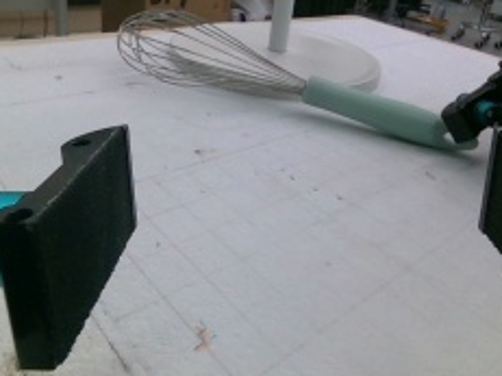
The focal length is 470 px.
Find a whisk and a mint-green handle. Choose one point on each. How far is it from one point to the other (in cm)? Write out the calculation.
Whisk: at (177, 48), depth ≈ 44.7 cm
Mint-green handle: at (403, 120), depth ≈ 33.5 cm
Difference in the image plane ≈ 19.4 cm
Depth difference = 44.7 - 33.5 = 11.2 cm
Total distance = √(difference in the image plane² + depth difference²) = √(19.4² + 11.2²) = 22.4 cm
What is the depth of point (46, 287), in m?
0.070
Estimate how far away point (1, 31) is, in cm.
222.6
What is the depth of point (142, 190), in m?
0.246
